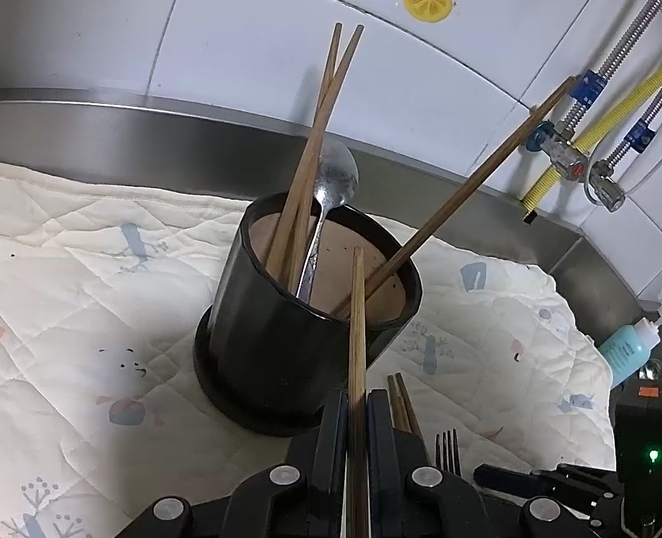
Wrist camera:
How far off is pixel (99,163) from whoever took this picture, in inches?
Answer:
9.2 in
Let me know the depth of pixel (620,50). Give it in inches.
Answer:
10.5 in
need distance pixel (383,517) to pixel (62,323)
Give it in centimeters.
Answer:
23.4 cm
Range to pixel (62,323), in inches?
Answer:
8.1 in
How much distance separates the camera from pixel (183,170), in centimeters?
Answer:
26.5 cm
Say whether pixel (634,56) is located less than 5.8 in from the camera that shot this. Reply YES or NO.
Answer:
NO
